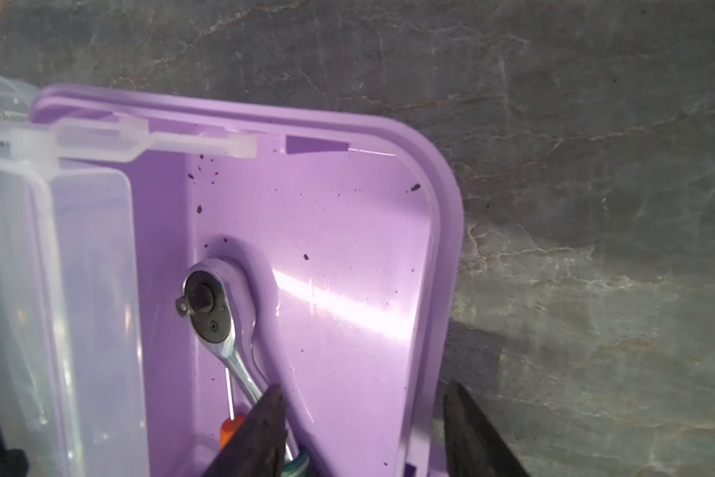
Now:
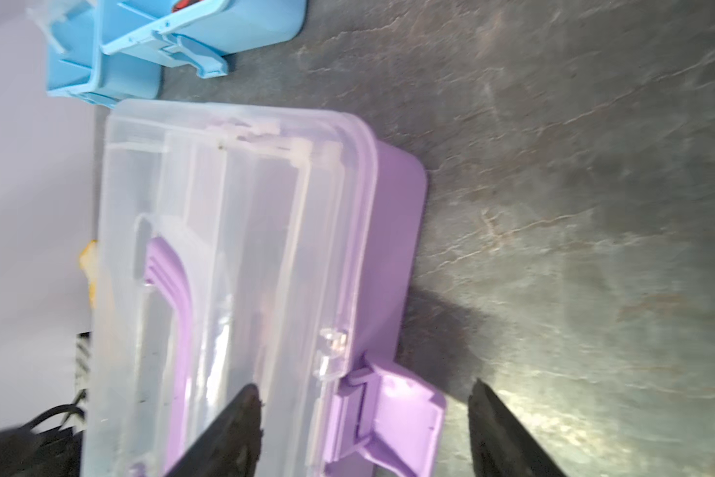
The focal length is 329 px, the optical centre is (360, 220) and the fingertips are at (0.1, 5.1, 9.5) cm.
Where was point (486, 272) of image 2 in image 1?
[462, 294]
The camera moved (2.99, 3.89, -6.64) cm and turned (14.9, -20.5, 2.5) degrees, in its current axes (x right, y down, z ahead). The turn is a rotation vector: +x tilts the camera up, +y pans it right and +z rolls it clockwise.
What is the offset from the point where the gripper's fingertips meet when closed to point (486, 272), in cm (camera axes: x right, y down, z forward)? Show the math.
Same point in image 1: (462, 294)
Lens distortion: small
Without the rotation = (462, 294) rotated by (-14.9, 20.5, -2.5) degrees = (645, 413)
Disparity in x = 645 − 486 = 159 px
Pixels from centre = 645 − 360 = 285 px
Depth = (focal length × move right − pixels from centre × move ahead) / disparity = (329 × 2.99 − 285 × (-6.64)) / 159 = (983.71 − (-1892.4)) / 159 = 2876.11 / 159 = 18.1 cm
Right of the camera ≈ 6.9 cm
Down from the camera ≈ 2.7 cm
From the fingertips = (right, down, depth) − fingertips = (6.9, 2.7, 18.1) − (0.1, 5.1, 9.5) = (6.8, -2.4, 8.6) cm
Would the fingertips close on that exact spot? no
